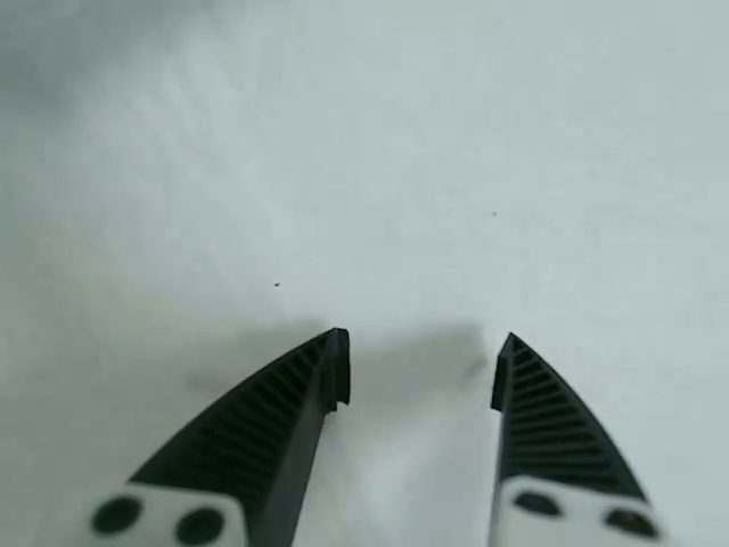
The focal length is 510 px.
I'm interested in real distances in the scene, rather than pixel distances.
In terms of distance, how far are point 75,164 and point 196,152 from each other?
1.16 inches

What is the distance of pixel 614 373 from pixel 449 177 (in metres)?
0.07

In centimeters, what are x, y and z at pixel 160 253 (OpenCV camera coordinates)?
(-5.5, -0.5, 12.9)

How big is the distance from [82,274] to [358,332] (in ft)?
0.23

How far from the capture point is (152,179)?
5.04 inches

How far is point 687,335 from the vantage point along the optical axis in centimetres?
13.7

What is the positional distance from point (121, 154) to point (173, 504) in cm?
8.9

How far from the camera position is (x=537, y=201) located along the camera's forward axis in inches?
5.22

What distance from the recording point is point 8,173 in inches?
4.97

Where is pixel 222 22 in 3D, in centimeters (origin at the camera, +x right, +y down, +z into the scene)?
(-3.8, -6.1, 12.6)

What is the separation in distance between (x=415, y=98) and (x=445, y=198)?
0.03 m

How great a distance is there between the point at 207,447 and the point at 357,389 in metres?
0.05

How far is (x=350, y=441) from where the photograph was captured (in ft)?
0.44

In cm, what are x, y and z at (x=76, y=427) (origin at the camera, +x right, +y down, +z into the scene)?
(-7.7, 3.9, 13.2)

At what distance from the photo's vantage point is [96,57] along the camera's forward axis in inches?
4.93

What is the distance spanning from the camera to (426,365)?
0.14m

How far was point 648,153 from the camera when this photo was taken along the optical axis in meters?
0.13

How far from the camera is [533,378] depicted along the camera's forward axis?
0.356 ft
